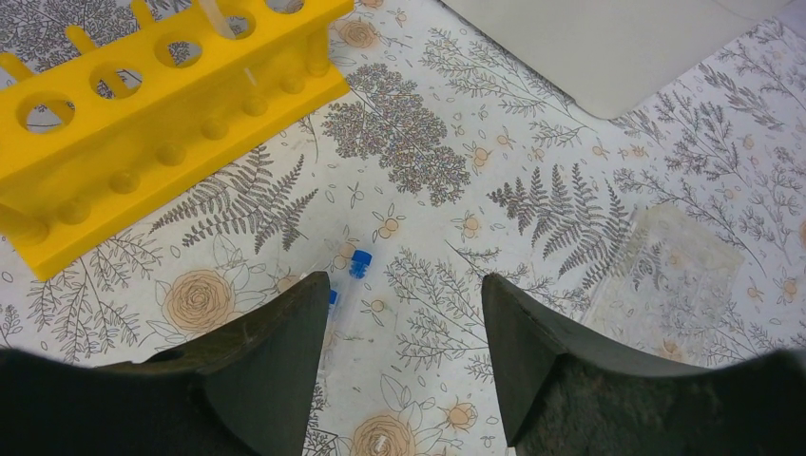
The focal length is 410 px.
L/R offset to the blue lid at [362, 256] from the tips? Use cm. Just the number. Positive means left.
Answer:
2.9
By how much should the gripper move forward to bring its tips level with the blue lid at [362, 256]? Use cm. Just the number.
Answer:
8.2
